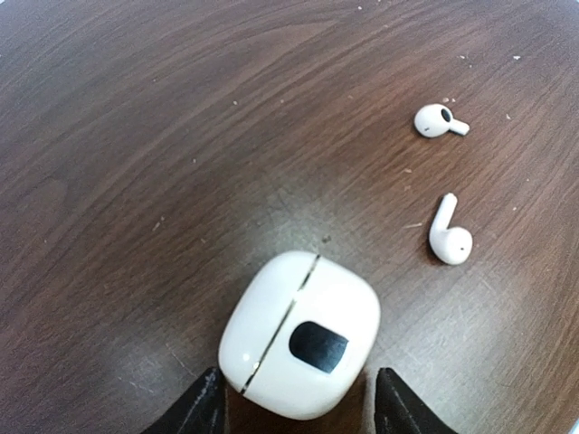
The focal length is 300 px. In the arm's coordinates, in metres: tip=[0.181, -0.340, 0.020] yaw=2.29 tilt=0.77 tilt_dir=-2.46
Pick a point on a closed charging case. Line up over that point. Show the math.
Closed charging case: at (298, 333)
Spot straight below the gripper: (300, 384)
Offset right in the image ≈ 0.000 m
Offset up in the image ≈ 0.018 m
Image right, in the arm's axes = (cos(yaw), sin(yaw)) = (cos(2.29), sin(2.29)) = (-0.659, 0.752)
Image up, in the arm's axes = (-sin(yaw), cos(yaw)) = (-0.752, -0.659)
Move = offset right × image right + offset up × image up = 0.000 × (-0.659, 0.752) + 0.018 × (-0.752, -0.659) = (-0.014, -0.012) m
Goal = tip + move = (0.181, -0.340) + (-0.014, -0.012) = (0.167, -0.352) m
Length of the move = √((-0.014)² + (-0.012)²) = 0.018 m
Already lined up (within 0.02 m)? 0.018 < 0.02, so yes
